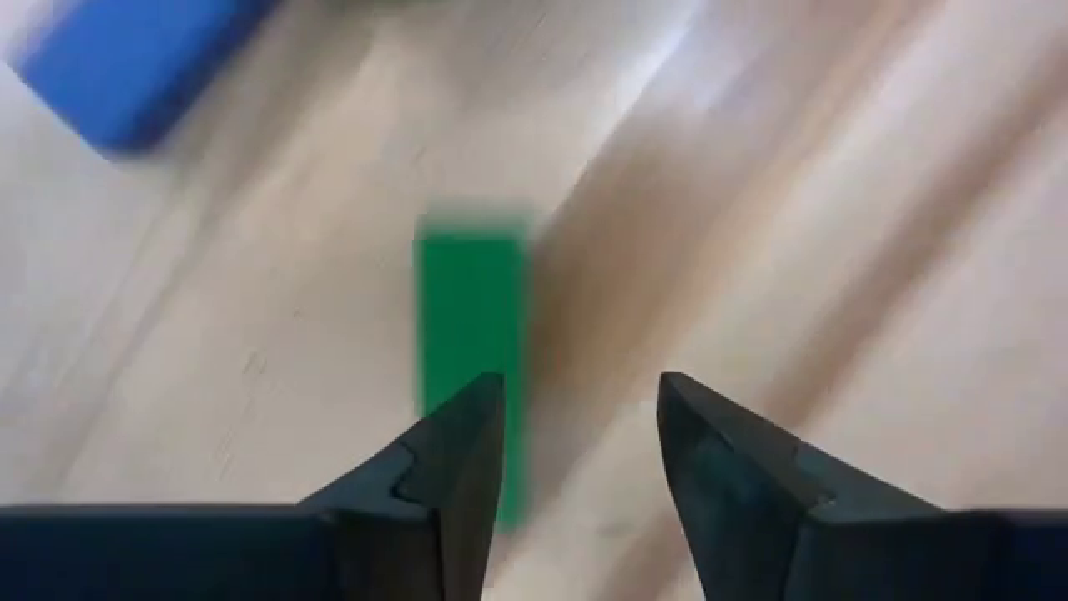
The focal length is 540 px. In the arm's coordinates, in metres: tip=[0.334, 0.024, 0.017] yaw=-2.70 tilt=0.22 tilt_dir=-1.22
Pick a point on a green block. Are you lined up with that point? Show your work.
Green block: at (473, 318)
Where the gripper would land: (575, 365)
Error right in the picture ≈ -0.024 m
Error up in the picture ≈ 0.015 m
Picture right, in the arm's axes = (cos(yaw), sin(yaw)) = (cos(-2.70), sin(-2.70)) = (-0.904, -0.427)
Picture up, in the arm's axes = (-sin(yaw), cos(yaw)) = (0.427, -0.904)
Move = error right × picture right + error up × picture up = -0.024 × (-0.904, -0.427) + 0.015 × (0.427, -0.904) = (0.028, -0.003) m
Goal = tip + move = (0.334, 0.024) + (0.028, -0.003) = (0.362, 0.021) m
Length of the move = √(0.028² + (-0.003)²) = 0.028 m
Lined up (within 0.02 m)? 0.028 ≥ 0.02, so no
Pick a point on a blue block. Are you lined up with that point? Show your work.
Blue block: at (136, 67)
Where the gripper would land: (575, 365)
Error right in the picture ≈ -0.091 m
Error up in the picture ≈ 0.067 m
Picture right, in the arm's axes = (cos(yaw), sin(yaw)) = (cos(-2.70), sin(-2.70)) = (-0.904, -0.427)
Picture up, in the arm's axes = (-sin(yaw), cos(yaw)) = (0.427, -0.904)
Move = error right × picture right + error up × picture up = -0.091 × (-0.904, -0.427) + 0.067 × (0.427, -0.904) = (0.111, -0.022) m
Goal = tip + move = (0.334, 0.024) + (0.111, -0.022) = (0.445, 0.002) m
Length of the move = √(0.111² + (-0.022)²) = 0.113 m
Lined up (within 0.02 m)? 0.113 ≥ 0.02, so no
